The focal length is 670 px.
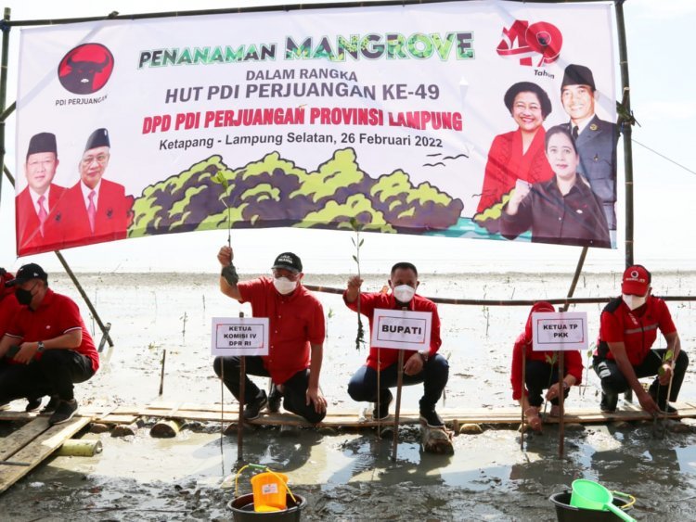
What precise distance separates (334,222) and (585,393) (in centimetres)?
322

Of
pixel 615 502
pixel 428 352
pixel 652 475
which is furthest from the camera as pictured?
pixel 428 352

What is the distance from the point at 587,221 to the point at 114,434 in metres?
4.36

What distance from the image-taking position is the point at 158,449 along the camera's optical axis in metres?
5.16

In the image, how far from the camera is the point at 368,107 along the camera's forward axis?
6035 millimetres

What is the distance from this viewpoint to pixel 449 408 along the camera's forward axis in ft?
19.9

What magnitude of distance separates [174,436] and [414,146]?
10.5 feet

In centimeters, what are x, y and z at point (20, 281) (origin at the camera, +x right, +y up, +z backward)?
(-263, -16, -540)

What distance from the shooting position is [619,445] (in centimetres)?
525

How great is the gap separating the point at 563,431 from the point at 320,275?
1543 cm

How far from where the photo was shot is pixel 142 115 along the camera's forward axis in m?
6.23

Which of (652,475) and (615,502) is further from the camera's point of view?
(652,475)

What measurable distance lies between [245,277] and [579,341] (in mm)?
15501

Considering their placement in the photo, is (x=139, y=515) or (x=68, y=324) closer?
(x=139, y=515)

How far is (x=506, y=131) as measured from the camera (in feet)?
19.5

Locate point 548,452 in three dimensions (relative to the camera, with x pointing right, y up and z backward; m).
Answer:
(1.51, -1.45, -5.07)

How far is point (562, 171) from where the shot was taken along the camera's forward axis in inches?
232

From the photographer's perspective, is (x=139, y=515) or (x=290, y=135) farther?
(x=290, y=135)

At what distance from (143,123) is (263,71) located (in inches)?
47.4

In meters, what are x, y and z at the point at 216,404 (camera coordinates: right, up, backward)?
(-1.20, -1.31, -6.13)

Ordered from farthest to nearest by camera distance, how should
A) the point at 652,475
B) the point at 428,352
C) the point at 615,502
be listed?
1. the point at 428,352
2. the point at 652,475
3. the point at 615,502

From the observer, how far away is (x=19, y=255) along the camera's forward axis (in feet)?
20.7

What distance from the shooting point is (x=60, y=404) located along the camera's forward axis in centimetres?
559
